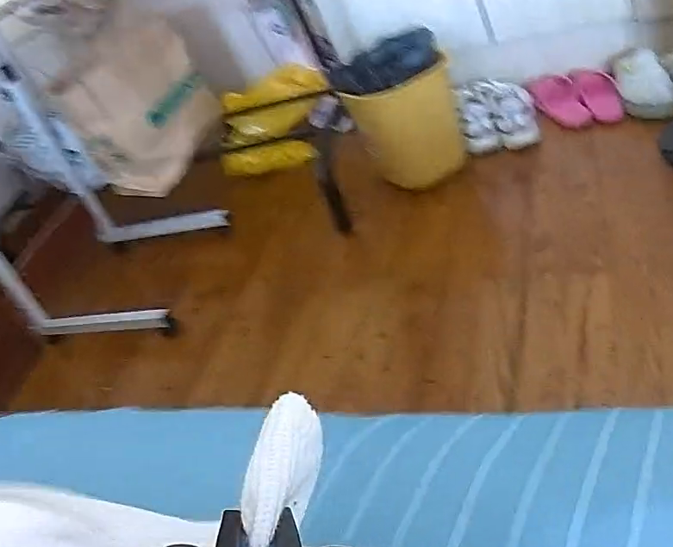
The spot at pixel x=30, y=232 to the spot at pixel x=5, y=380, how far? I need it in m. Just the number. 0.43
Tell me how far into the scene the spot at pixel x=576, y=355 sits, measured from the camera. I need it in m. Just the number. 0.82
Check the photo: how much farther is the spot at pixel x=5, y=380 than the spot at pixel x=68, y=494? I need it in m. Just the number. 0.84
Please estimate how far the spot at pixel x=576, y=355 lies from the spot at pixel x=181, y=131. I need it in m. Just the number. 0.90
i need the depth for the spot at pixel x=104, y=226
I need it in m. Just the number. 1.44
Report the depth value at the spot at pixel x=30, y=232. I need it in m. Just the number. 1.43
